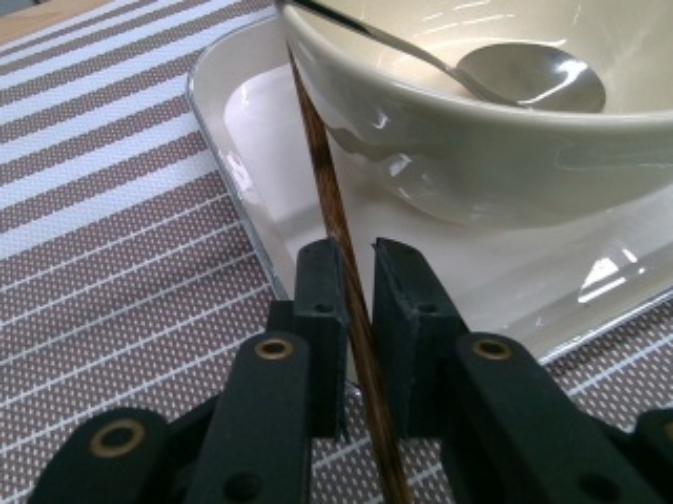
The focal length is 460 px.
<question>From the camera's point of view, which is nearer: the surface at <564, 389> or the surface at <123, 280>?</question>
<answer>surface at <564, 389></answer>
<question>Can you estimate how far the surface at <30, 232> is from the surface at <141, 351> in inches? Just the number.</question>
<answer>2.6</answer>
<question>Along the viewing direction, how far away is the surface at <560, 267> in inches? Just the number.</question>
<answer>5.2</answer>
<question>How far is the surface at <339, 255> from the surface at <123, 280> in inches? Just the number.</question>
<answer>3.1</answer>
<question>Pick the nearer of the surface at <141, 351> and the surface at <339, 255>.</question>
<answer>surface at <339, 255></answer>
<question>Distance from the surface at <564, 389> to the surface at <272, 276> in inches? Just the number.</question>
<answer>3.2</answer>
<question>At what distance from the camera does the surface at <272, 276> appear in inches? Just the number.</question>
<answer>5.3</answer>
